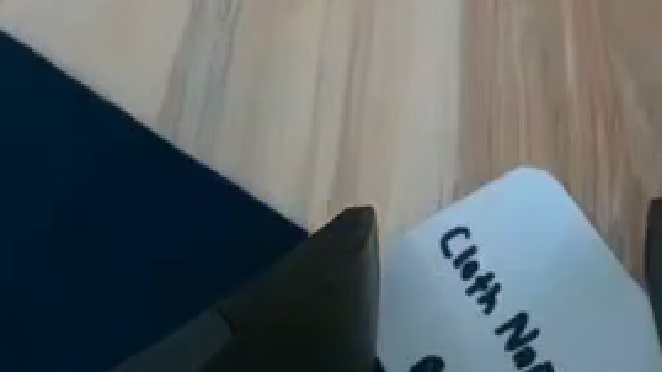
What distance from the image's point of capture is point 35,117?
0.503ft

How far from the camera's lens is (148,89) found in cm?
15.0

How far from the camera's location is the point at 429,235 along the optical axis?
0.384 ft

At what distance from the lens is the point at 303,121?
13.7cm

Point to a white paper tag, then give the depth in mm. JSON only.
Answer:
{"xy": [535, 363], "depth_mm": 103}

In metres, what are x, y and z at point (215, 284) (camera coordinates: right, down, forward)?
(-0.017, 0.015, 0.128)

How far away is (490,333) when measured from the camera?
0.107 metres

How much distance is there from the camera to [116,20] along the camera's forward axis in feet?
0.523

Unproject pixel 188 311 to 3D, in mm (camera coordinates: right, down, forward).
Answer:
(-21, 19, 128)

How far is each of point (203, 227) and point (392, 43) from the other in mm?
44

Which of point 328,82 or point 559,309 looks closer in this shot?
point 559,309

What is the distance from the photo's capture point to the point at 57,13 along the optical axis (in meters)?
0.165

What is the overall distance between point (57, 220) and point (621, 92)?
9.6cm

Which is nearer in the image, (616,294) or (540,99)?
(616,294)

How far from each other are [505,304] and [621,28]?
1.99 inches

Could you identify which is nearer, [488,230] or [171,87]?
[488,230]

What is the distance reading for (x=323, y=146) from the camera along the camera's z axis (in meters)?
0.134

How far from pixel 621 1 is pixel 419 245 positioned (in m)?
0.054
